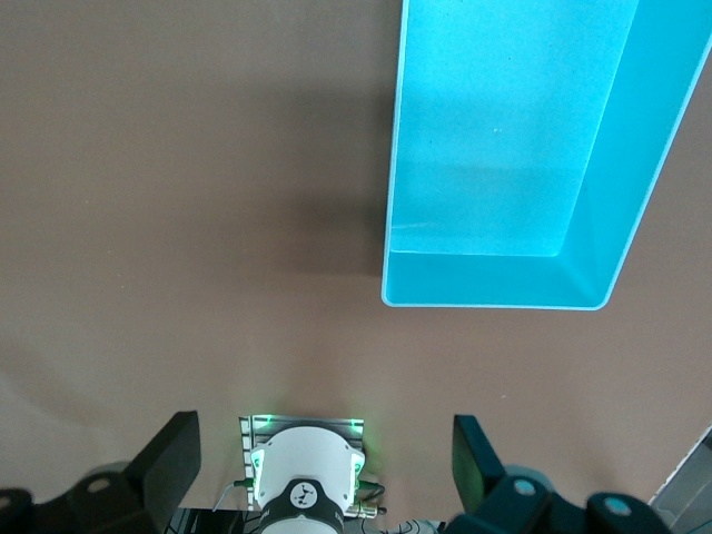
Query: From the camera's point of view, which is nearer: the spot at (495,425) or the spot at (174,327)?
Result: The spot at (174,327) is closer to the camera.
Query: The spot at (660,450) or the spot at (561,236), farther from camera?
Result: Farther: the spot at (660,450)
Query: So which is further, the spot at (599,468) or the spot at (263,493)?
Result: Looks like the spot at (599,468).
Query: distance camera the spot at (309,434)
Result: Close to 669 millimetres.
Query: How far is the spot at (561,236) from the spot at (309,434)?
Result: 462 millimetres or so.
